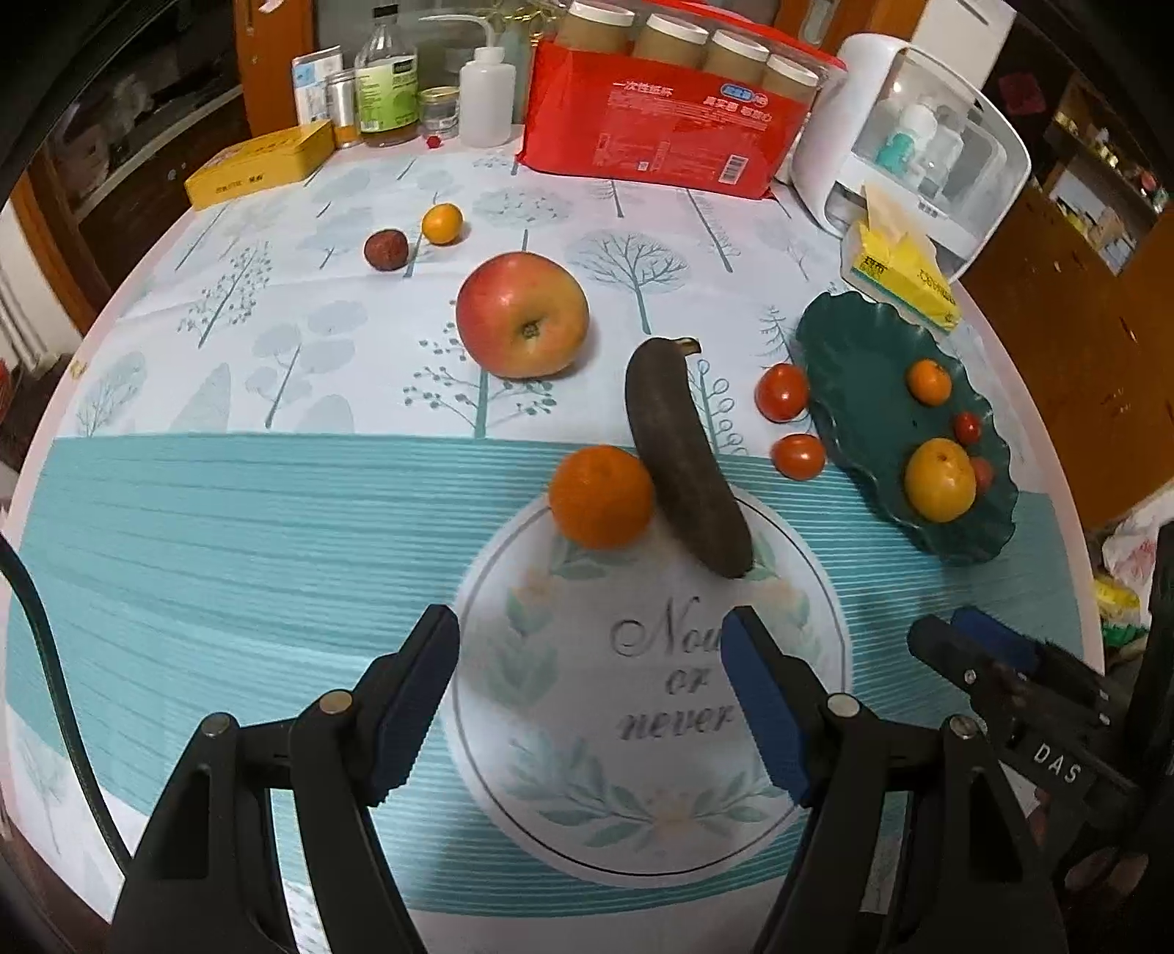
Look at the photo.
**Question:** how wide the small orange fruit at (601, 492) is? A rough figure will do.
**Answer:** About 0.04 metres.

